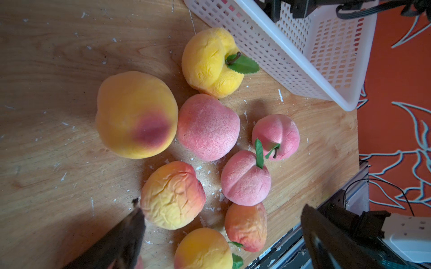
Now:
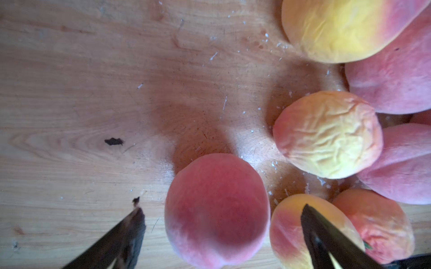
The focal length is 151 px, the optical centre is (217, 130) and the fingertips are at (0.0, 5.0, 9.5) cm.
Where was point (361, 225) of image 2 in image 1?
[234, 234]
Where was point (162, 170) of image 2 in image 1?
out of view
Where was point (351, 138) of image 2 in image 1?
[168, 206]
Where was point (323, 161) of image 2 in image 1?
[164, 224]
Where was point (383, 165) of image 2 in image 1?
[229, 189]
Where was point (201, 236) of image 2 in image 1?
out of view
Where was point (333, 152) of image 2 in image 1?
[163, 218]
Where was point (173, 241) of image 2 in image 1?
out of view
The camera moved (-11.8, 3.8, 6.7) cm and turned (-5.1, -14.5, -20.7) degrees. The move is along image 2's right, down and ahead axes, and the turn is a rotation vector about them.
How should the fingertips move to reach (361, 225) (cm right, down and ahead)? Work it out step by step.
Match in image 1: (234, 234)
Lens distortion: small
Without the rotation = (234, 234) rotated by (5.1, 14.5, 20.7) degrees = (236, 224)
Shift in x = 236 - 361 = -125 px
Pixels from centre = 236 - 217 = 19 px
Depth = (focal length · move right - pixels from centre · move ahead) / shift = (151 · (-11.8) - 19 · 6.7) / (-125) = (-1781.8 - 127.3) / (-125) = -1909.1 / (-125) = 15.3 cm
Right of the camera ≈ 14.6 cm
Down from the camera ≈ 9.1 cm
From the fingertips = (right, down, depth) - fingertips = (14.6, 9.1, 15.3) - (0.0, 5.0, 9.5) = (14.6, 4.1, 5.8) cm
Would the fingertips close on that exact spot? no
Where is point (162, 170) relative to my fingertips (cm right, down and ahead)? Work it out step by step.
Match in image 1: out of view, so can't triangulate
Estimated depth ≈ 14.6 cm
Right of the camera ≈ -5.3 cm
Down from the camera ≈ 3.7 cm
From the fingertips = (right, down, depth) - fingertips = (-5.3, 3.7, 14.6) - (0.0, 5.0, 9.5) = (-5.3, -1.3, 5.1) cm
Would the fingertips close on that exact spot? no
